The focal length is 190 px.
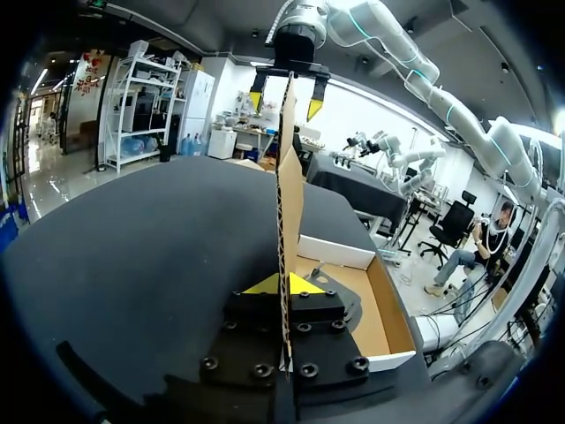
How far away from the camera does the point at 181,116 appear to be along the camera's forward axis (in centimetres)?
314.1

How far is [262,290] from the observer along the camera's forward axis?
0.299 feet

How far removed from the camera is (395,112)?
13.482 ft

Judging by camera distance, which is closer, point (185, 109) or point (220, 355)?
point (220, 355)

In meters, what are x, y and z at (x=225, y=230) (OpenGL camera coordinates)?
(-0.102, -0.039, -0.311)

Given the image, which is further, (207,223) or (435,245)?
(435,245)

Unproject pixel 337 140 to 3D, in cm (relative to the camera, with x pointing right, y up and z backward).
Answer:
(141.2, 178.4, -457.0)

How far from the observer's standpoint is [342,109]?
427.5 cm

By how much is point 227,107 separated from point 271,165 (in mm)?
2365

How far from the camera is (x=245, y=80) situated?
4.180 m

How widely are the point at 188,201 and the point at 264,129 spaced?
4.510 metres

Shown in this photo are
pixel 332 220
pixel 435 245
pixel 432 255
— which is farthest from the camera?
pixel 435 245

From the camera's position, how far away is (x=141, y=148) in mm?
2330

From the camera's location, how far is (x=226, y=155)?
3849mm

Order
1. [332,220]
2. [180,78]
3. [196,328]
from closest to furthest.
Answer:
[196,328] < [332,220] < [180,78]

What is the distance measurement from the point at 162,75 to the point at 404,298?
15.753 ft

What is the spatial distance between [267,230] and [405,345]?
0.976 feet

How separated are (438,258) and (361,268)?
315.8cm

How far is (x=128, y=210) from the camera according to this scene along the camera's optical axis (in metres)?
0.261

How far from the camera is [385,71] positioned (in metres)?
2.976

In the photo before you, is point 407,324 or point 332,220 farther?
point 332,220

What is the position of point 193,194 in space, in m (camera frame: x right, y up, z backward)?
(-0.209, 0.029, -0.396)

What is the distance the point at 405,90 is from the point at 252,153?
4484 mm
